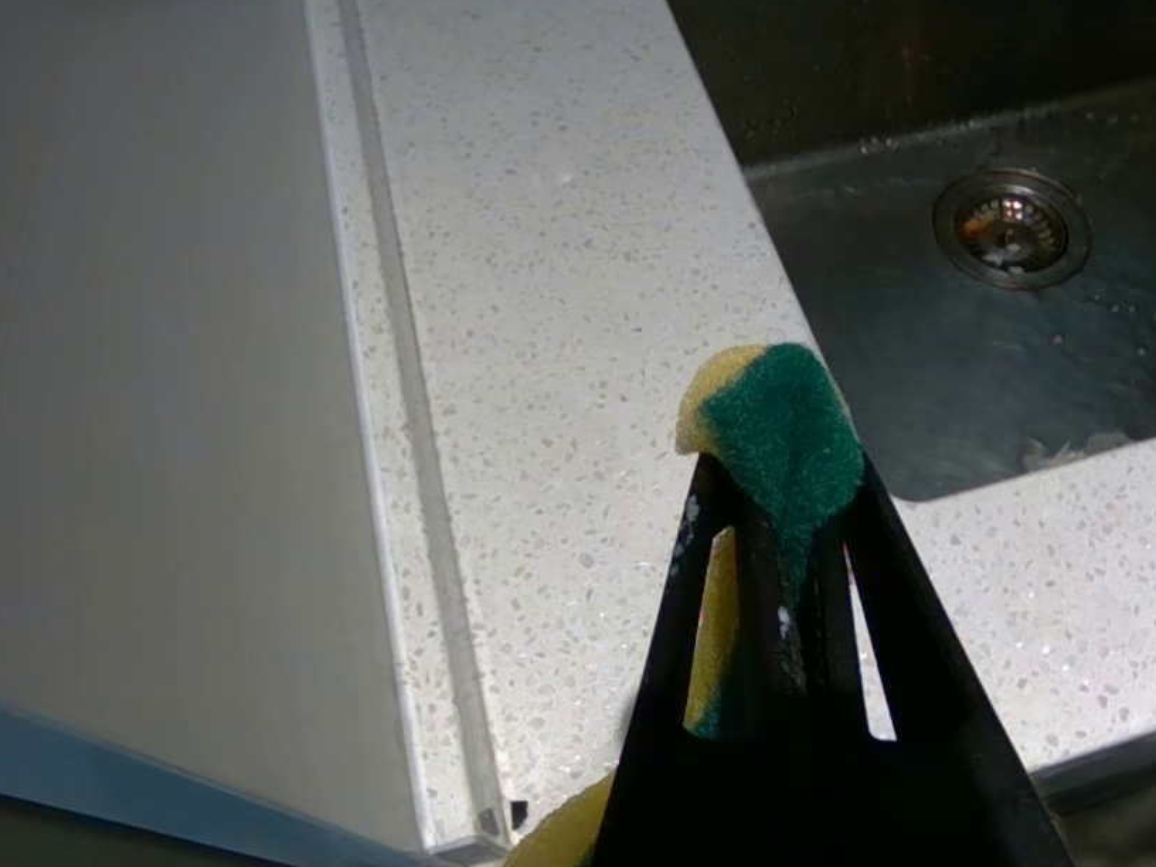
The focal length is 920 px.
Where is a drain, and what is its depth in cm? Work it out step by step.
Position in the image: (1010, 224)
Opposite edges: (934, 228), (1088, 228)
Span in pixels = 1088 - 934 = 154 px
Actual span ≈ 12.0 cm
Distance from the camera = focal length · actual span / span in pixels = 920 · 12.0 / 154 = 71.7 cm
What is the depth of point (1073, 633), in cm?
32.4
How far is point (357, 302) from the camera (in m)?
0.33
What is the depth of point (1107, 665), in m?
0.32
